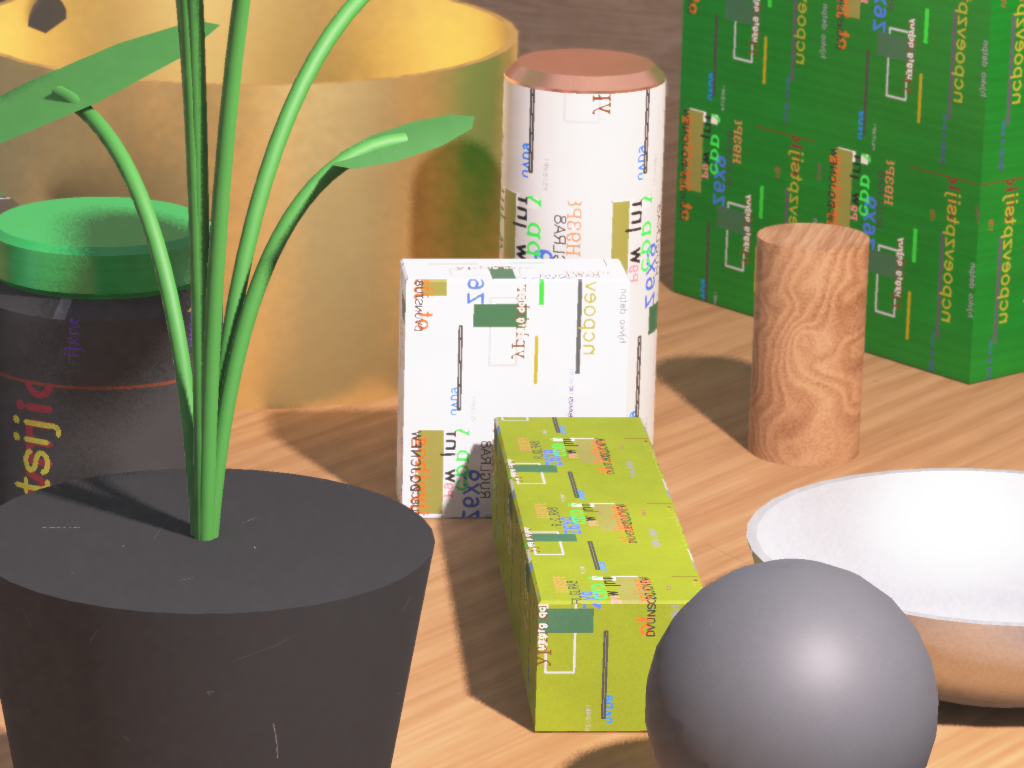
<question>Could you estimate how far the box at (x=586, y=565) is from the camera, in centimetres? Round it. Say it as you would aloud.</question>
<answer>one hundred thirteen centimetres</answer>
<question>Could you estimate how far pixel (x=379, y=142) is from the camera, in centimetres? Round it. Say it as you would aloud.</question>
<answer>ninety-five centimetres</answer>
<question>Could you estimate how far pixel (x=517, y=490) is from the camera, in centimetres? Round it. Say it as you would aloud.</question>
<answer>one hundred nineteen centimetres</answer>
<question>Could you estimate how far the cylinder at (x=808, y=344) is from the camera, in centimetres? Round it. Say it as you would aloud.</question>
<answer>one hundred thirty-four centimetres</answer>
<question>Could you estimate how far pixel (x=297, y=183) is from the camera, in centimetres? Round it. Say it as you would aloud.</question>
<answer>one hundred thirty-eight centimetres</answer>
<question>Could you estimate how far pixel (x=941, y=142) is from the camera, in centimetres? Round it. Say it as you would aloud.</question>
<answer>one hundred forty-four centimetres</answer>
